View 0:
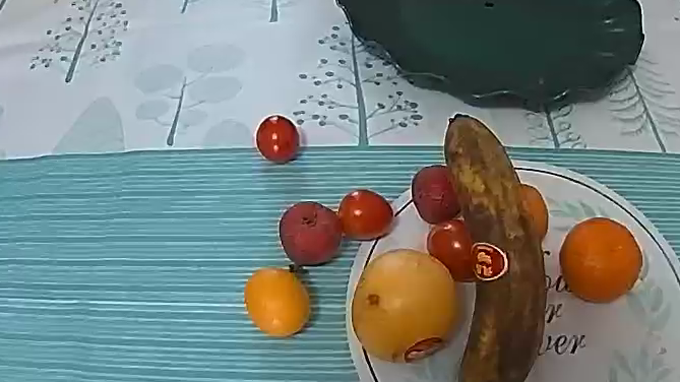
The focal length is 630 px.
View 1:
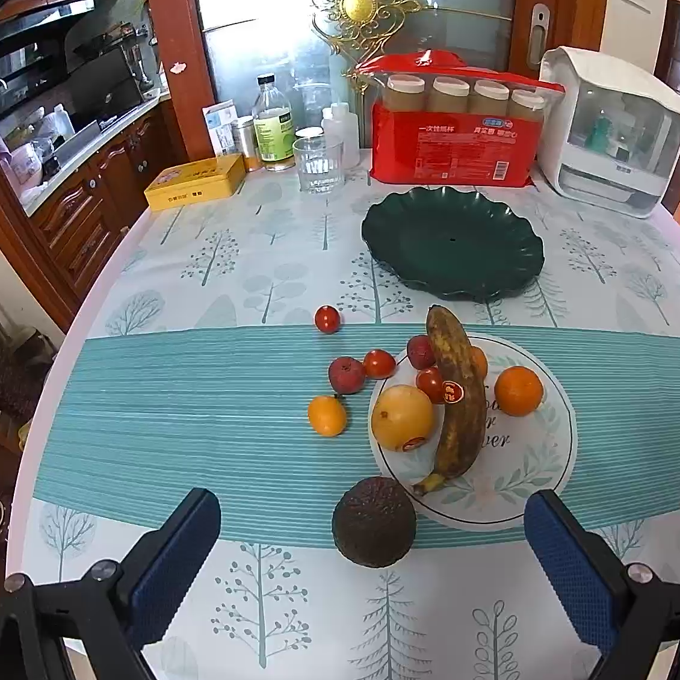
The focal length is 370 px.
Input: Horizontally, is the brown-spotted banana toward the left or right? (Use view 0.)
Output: Right.
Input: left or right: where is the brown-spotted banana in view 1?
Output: Right.
